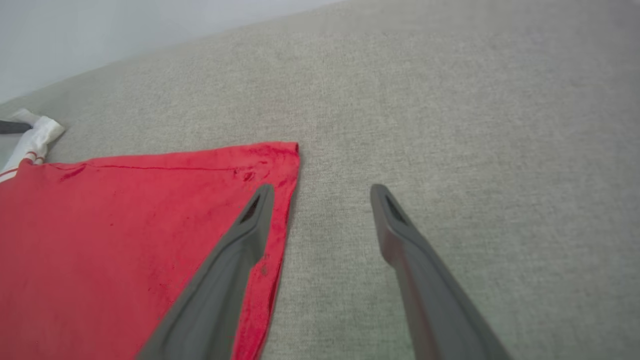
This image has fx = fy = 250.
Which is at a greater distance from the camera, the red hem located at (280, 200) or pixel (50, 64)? pixel (50, 64)
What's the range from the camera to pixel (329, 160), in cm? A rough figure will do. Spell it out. seventeen centimetres
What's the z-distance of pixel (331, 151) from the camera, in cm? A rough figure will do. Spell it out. seventeen centimetres
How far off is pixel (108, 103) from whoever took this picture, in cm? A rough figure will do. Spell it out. twenty-eight centimetres
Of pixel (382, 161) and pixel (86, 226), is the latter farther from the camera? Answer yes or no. yes
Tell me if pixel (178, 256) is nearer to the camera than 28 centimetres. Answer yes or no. yes
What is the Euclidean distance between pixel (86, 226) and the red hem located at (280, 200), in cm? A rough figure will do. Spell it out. seventeen centimetres
